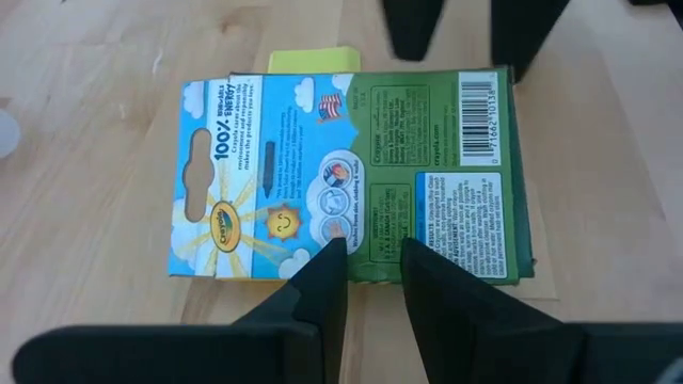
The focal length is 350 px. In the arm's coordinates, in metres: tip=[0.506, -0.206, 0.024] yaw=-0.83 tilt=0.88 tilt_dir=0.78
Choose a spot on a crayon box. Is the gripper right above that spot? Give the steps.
Crayon box: pixel (352, 175)
Spot straight below the gripper: (376, 255)
Error right in the picture ≈ -0.007 m
Error up in the picture ≈ 0.024 m
Picture right, in the arm's axes = (cos(yaw), sin(yaw)) = (cos(-0.83), sin(-0.83)) = (0.675, -0.738)
Picture up, in the arm's axes = (-sin(yaw), cos(yaw)) = (0.738, 0.675)
Move = error right · picture right + error up · picture up = -0.007 · (0.675, -0.738) + 0.024 · (0.738, 0.675) = (0.013, 0.021) m
Target = tip + move = (0.506, -0.206) + (0.013, 0.021) = (0.519, -0.185) m
Distance to move = √(0.013² + 0.021²) = 0.025 m
Lined up (within 0.02 m)? 0.025 ≥ 0.02, so no
